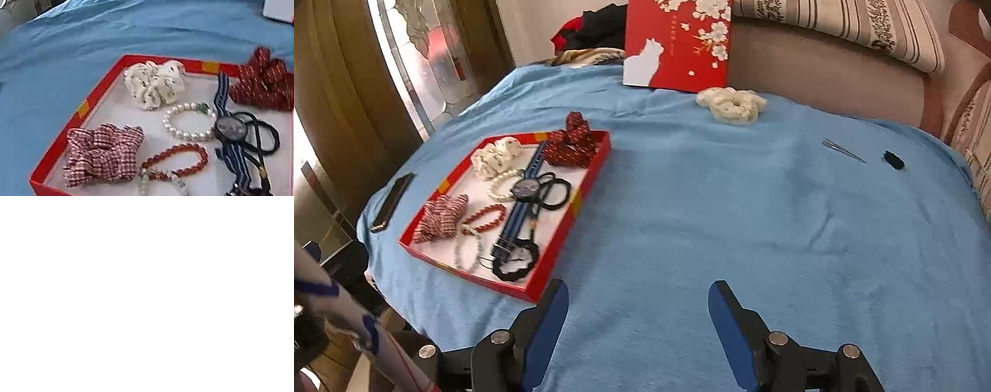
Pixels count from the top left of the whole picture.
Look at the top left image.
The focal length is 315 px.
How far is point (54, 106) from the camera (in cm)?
42.9
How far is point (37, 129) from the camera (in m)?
0.394
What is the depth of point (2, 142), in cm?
37.8
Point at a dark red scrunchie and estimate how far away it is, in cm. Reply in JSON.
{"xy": [263, 79], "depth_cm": 39.7}
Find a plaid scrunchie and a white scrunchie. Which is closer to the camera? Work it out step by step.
Plaid scrunchie: pixel (103, 161), depth ≈ 30.2 cm
White scrunchie: pixel (157, 84), depth ≈ 39.3 cm
Depths: 30.2 < 39.3
Answer: plaid scrunchie
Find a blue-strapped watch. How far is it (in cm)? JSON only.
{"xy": [231, 130], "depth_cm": 34.7}
